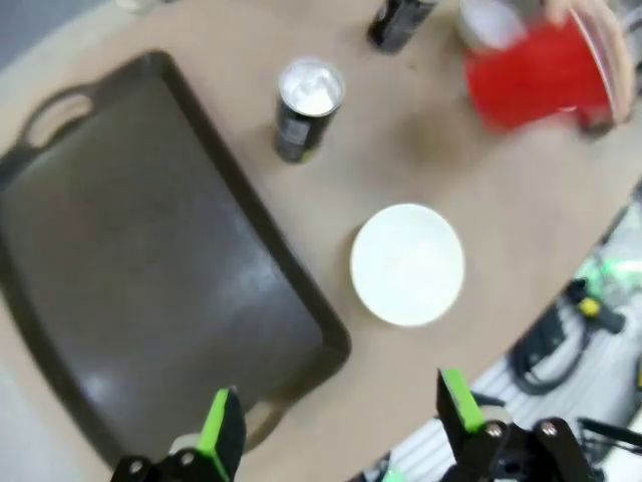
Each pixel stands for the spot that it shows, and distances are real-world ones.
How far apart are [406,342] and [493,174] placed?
0.820ft

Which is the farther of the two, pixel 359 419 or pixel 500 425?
pixel 359 419

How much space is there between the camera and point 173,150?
0.334 m

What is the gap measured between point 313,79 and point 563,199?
0.454 meters

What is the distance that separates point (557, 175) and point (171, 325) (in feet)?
1.875

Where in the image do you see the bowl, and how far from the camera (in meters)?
(407,264), 0.371 meters

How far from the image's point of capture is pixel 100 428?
29.5 cm

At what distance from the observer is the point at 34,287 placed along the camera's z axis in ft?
0.928

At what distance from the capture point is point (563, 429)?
76 millimetres

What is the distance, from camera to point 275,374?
349 mm

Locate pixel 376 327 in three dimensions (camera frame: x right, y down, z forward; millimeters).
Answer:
(69, 85, 385)

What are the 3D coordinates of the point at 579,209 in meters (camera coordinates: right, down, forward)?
(0.437, -0.065, 0.484)

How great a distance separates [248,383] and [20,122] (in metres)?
0.373

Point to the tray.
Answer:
[130, 260]

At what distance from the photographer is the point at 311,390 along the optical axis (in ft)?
1.108

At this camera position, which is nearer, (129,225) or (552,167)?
(129,225)

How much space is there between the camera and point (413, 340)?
39.8 cm

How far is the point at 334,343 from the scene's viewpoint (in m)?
0.352
